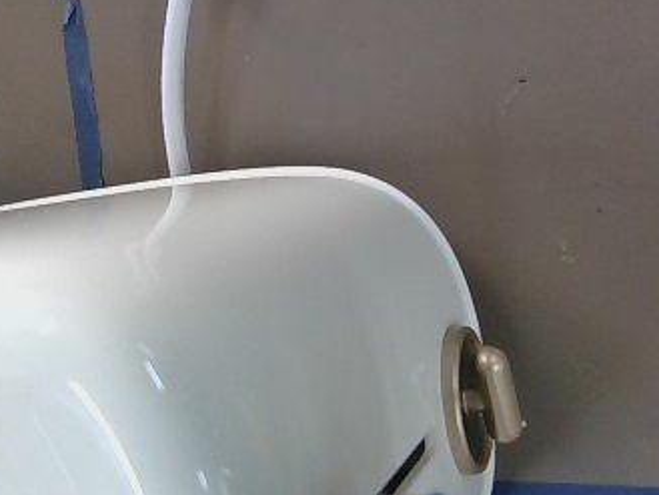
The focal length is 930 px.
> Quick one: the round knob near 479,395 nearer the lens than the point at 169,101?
yes
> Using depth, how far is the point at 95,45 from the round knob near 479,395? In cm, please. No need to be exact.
roughly 18cm
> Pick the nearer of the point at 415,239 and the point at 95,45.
the point at 415,239
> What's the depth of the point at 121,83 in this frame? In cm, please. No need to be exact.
roughly 32cm
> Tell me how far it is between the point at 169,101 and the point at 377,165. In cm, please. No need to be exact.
roughly 7cm
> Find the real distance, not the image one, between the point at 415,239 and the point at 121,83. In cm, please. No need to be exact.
roughly 13cm
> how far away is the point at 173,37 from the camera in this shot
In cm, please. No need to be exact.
roughly 30cm
